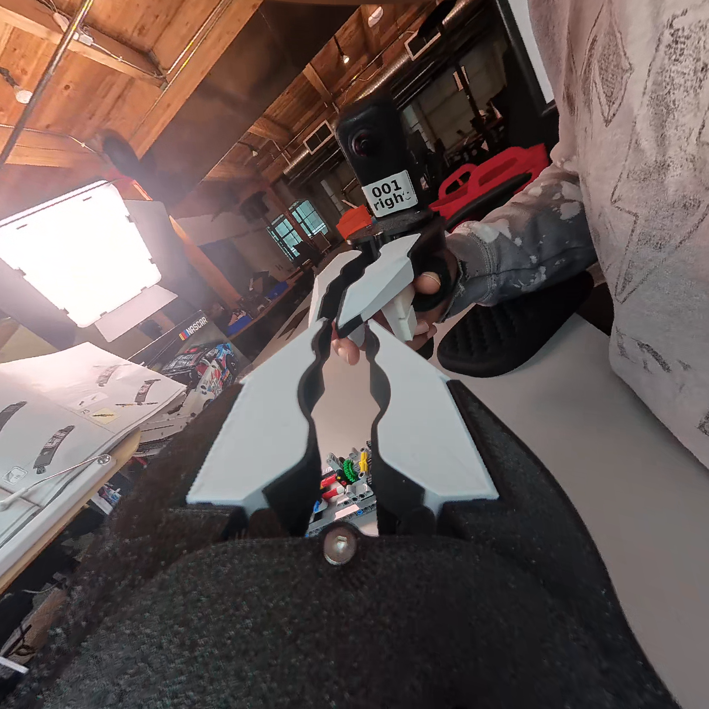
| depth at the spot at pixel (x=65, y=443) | 38 cm |
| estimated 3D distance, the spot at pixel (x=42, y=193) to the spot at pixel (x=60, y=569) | 423 cm |
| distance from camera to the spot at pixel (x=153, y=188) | 383 cm |
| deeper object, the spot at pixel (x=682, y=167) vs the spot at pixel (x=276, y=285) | the spot at pixel (x=276, y=285) |
